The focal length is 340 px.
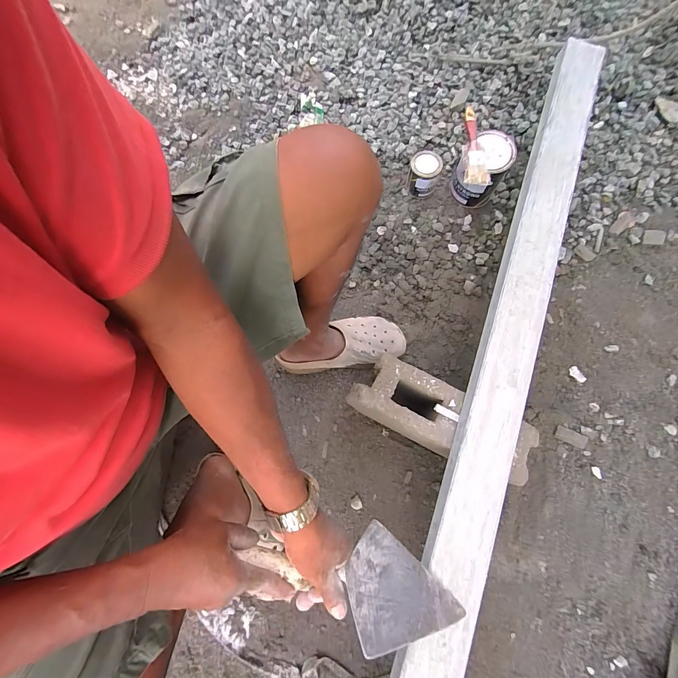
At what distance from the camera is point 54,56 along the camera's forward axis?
0.145m

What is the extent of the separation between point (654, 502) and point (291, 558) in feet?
2.383

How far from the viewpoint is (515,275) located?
1.867 ft

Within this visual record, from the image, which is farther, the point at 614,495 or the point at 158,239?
the point at 614,495

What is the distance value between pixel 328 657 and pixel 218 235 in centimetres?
73.7

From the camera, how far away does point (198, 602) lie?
1.074 ft

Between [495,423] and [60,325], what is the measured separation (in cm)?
51.8

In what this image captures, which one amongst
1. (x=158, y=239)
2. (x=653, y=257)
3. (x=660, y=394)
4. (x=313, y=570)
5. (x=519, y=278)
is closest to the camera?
(x=158, y=239)

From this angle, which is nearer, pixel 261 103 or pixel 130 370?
pixel 130 370

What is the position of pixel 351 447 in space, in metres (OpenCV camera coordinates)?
(0.027, 0.226, 0.708)

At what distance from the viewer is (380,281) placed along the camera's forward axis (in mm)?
826

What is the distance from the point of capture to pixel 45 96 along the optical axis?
0.142 meters

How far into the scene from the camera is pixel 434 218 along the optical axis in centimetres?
84.3

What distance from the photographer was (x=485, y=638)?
620 mm

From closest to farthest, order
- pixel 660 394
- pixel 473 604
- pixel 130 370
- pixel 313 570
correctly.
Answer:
pixel 130 370
pixel 313 570
pixel 473 604
pixel 660 394

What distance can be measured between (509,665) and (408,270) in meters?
0.793

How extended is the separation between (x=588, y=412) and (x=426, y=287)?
43.9 centimetres

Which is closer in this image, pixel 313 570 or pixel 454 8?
pixel 313 570

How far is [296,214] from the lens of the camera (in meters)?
0.343

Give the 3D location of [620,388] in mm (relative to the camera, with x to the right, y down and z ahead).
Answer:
(609, 108, 735)

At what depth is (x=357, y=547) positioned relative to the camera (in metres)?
0.407

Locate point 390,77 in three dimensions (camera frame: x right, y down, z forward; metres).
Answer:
(0.150, -0.762, 0.989)

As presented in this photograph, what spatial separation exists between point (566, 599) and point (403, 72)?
1342mm
